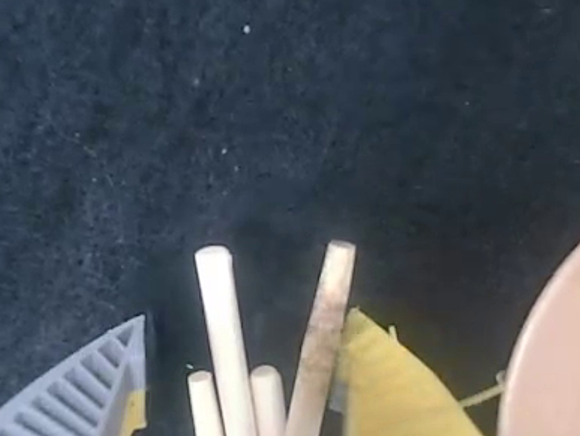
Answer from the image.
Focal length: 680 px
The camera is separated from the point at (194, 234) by 123 mm.
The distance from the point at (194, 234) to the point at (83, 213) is 20 mm.
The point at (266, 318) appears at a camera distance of 128 mm.
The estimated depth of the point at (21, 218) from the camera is 118 mm.
